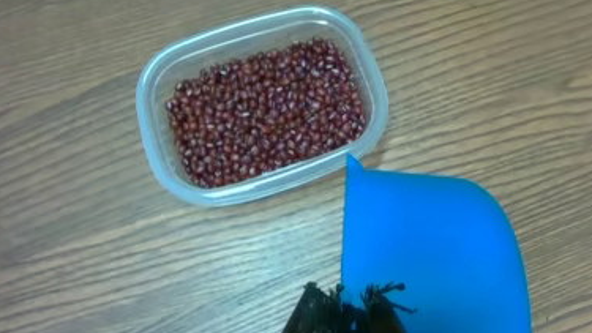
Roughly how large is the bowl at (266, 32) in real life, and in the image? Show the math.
Real size ≈ 16.1 cm
Edge pixels: (144, 144), (378, 66)
Size in pixels = √((378 − 144)² + (144 − 66)²) = 247 px
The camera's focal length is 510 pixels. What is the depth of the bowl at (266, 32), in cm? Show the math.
Depth = focal length × real size ÷ size in pixels = 510 × 16.1 ÷ 247 = 33.2 cm
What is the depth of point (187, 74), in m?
0.365
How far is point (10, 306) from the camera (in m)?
0.361
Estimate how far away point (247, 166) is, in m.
0.351
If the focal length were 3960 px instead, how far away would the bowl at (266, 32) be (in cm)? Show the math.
Depth = focal length × real size ÷ size in pixels = 3960 × 16.1 ÷ 247 = 258.1 cm
